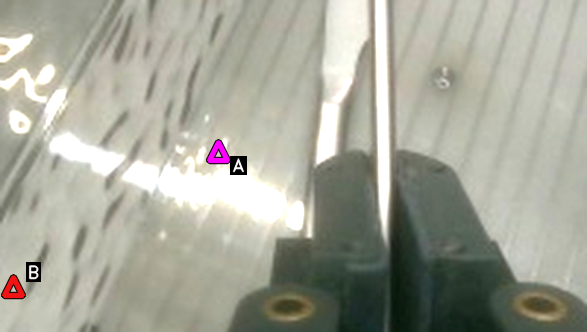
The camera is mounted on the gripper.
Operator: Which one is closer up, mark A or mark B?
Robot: mark B
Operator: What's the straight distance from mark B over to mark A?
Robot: 3.3 inches
